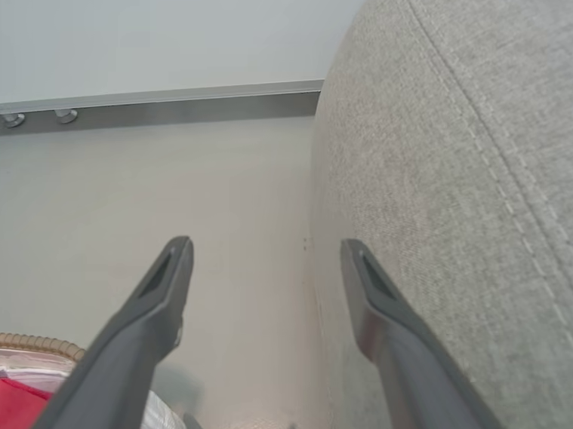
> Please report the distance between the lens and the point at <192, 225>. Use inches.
Maybe 19.8 in.
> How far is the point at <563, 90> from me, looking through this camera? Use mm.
Maybe 121 mm.
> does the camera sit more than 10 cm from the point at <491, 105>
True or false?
true
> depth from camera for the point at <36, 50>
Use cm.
49.7 cm, roughly.
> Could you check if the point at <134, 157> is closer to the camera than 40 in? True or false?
true
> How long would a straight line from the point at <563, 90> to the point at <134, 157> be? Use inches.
22.7 in or so.
